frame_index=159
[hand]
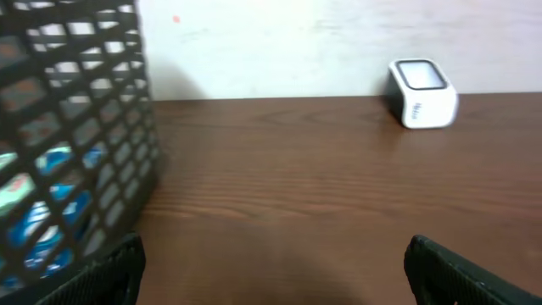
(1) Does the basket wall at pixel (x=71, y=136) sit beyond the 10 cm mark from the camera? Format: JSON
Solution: {"value": true}
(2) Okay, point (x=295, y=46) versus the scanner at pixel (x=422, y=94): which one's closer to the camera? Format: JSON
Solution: {"value": "scanner at pixel (x=422, y=94)"}
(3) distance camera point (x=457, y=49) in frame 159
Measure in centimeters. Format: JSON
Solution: {"value_cm": 53.4}
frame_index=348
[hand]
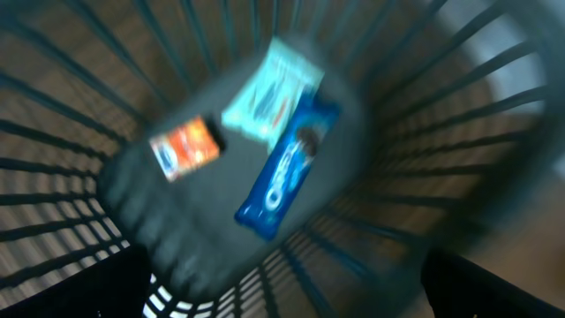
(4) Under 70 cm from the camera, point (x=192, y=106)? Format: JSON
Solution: {"value": true}
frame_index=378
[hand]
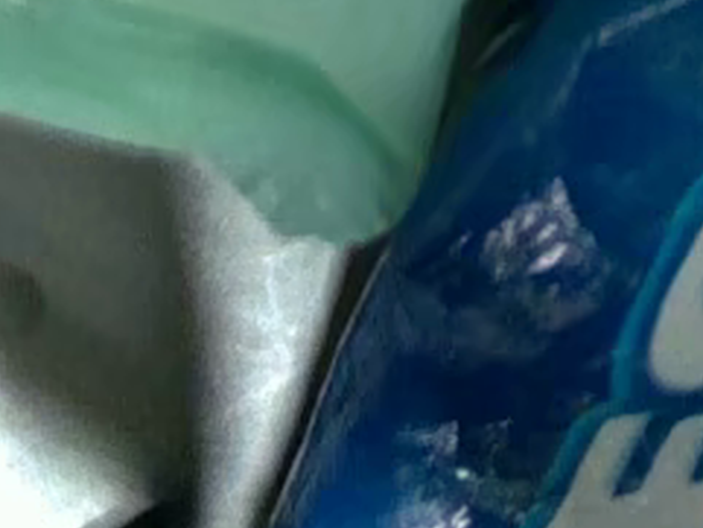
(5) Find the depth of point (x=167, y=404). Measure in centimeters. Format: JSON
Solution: {"value_cm": 9.1}
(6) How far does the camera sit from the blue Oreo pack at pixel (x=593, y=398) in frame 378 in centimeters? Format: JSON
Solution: {"value_cm": 5.9}
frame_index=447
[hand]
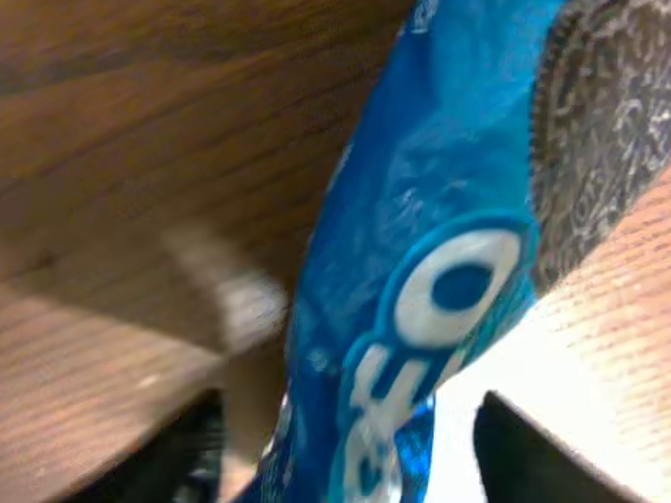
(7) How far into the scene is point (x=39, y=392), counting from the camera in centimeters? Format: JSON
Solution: {"value_cm": 10.9}
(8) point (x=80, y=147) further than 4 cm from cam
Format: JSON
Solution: {"value": true}
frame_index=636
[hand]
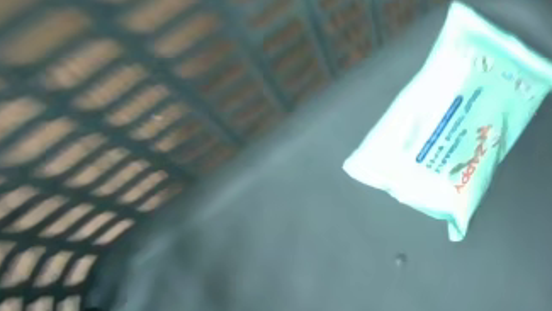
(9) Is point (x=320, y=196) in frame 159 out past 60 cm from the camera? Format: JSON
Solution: {"value": false}
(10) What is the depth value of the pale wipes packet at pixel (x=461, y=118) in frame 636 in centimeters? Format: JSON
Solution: {"value_cm": 32.6}
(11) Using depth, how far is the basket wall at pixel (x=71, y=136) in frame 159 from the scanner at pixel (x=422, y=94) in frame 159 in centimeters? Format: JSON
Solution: {"value_cm": 46.3}
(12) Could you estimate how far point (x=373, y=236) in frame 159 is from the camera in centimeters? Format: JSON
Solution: {"value_cm": 29.5}
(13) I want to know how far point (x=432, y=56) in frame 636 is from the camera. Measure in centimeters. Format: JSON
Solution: {"value_cm": 35.0}
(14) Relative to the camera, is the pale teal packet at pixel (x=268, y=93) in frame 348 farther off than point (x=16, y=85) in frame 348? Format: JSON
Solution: {"value": true}
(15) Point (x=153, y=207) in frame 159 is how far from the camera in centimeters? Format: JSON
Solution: {"value_cm": 33.8}
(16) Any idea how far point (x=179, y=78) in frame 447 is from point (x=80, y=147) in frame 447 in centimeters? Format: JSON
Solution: {"value_cm": 2.3}
